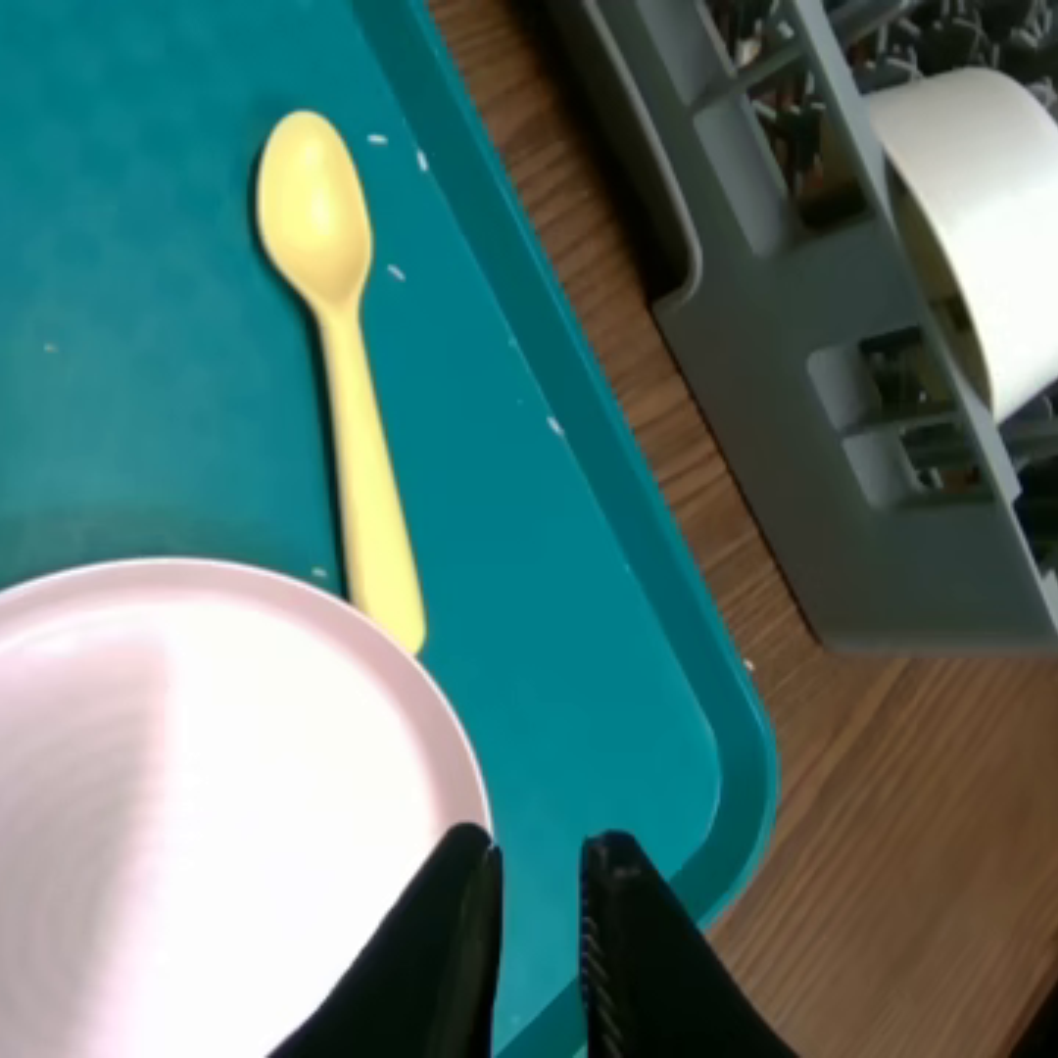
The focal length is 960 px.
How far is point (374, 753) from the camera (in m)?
0.28
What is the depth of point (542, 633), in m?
0.32
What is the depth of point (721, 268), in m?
0.32
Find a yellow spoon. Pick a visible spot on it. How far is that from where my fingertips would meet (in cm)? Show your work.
Where the fingertips would meet: at (533, 869), depth ≈ 9.5 cm
Yellow spoon: at (315, 221), depth ≈ 27.1 cm
Forward = object depth - fingertip depth = 27.1 - 9.5 = 17.6 cm
Right of the fingertips ≈ -6.4 cm
Down from the fingertips ≈ -12.2 cm
Straight-line distance = sqrt(forward^2 + right^2 + down^2) = sqrt(17.6^2 + (-6.4)^2 + (-12.2)^2) = 22.4 cm
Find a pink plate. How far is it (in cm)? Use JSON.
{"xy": [74, 850], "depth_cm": 24.3}
